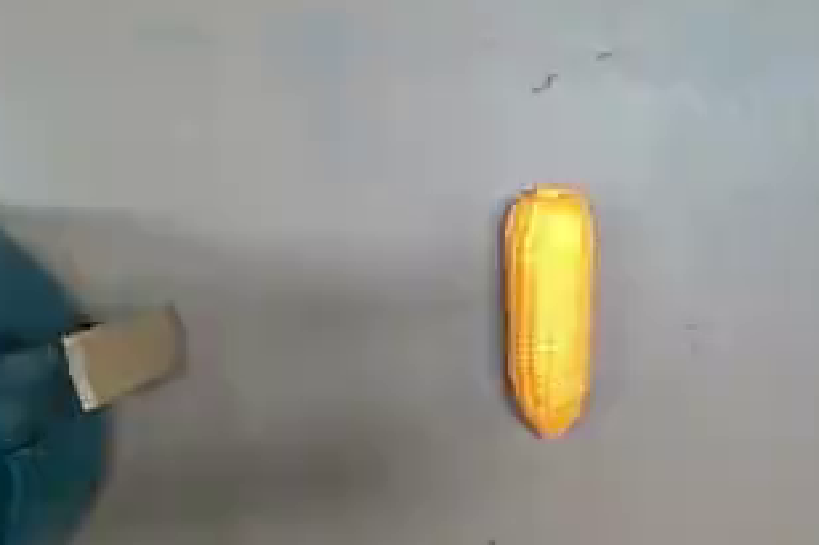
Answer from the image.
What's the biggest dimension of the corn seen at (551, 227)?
0.135 m.
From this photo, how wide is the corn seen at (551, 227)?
0.045 m.
